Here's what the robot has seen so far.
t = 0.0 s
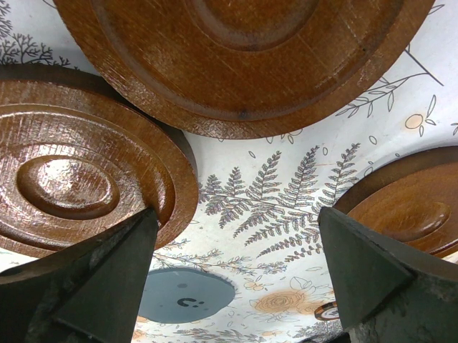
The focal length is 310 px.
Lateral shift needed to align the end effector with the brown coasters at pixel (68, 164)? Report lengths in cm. I'd say 6.9 cm left.
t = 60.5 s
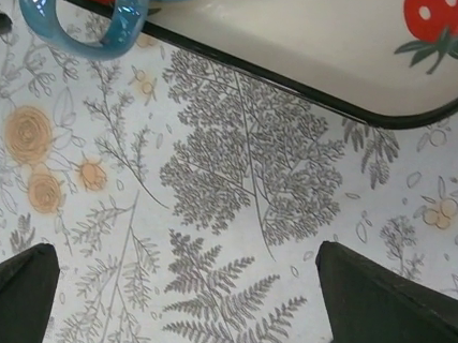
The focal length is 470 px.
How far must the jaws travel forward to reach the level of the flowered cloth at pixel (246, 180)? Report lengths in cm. The flowered cloth at pixel (246, 180) is 9.9 cm ahead.
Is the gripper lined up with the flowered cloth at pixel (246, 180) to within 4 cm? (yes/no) No.
